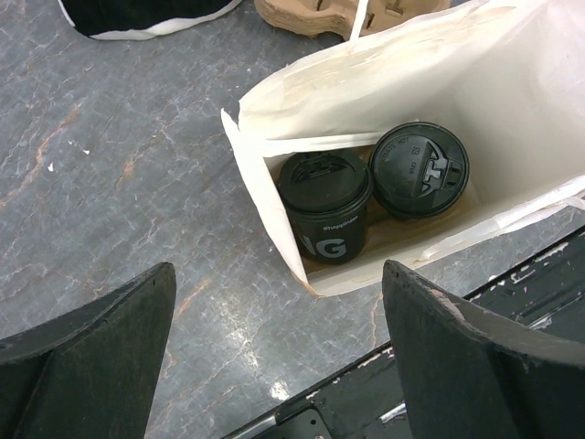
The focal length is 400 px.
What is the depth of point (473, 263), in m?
0.469
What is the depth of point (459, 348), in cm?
8.5
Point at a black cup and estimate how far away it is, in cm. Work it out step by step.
Pixel: (420, 164)
Opposite edges: (412, 122), (427, 217)
Span in pixels = sqrt((427 - 412)^2 + (217 - 122)^2) = 96 px
Real span ≈ 8.7 cm
Distance from the camera = focal length * real span / span in pixels = 400 * 8.7 / 96 = 36.2 cm
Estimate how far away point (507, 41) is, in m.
0.274
